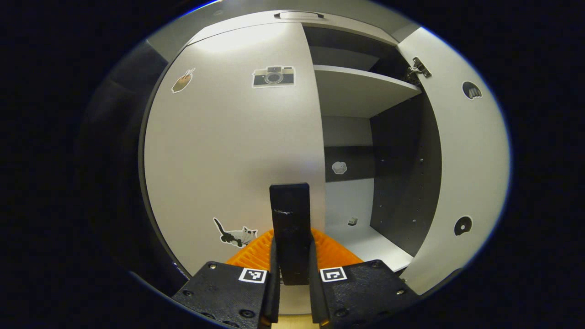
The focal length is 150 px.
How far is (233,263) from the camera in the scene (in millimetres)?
72

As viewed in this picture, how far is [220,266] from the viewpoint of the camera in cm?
6.0

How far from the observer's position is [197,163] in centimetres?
13.1

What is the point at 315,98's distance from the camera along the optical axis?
0.131 meters

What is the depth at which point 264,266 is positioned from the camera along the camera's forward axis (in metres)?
0.075

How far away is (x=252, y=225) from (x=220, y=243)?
0.188 ft

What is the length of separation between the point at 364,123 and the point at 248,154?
0.426 m

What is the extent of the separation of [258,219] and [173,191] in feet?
0.366

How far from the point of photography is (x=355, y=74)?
168 mm

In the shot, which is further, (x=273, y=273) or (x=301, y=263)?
(x=301, y=263)

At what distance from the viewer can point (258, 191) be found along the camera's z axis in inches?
5.24

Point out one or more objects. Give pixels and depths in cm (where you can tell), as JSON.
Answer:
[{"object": "metal hinge", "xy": [418, 71]}, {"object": "pale shelf", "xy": [361, 89], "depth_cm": 22.0}, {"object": "cat sticker", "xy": [234, 235], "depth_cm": 13.6}, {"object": "small brown sticker", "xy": [182, 82]}, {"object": "white double-door shoe cabinet", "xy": [352, 150], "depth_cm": 42.6}]

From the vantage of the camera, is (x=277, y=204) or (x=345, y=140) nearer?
(x=277, y=204)

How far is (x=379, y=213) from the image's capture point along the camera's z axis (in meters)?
0.390

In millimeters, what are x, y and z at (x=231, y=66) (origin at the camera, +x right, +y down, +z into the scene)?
(-75, -142, 127)

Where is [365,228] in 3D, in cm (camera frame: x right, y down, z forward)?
(26.4, 25.0, 43.4)

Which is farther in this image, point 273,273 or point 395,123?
point 395,123

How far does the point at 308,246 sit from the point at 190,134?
0.561 ft
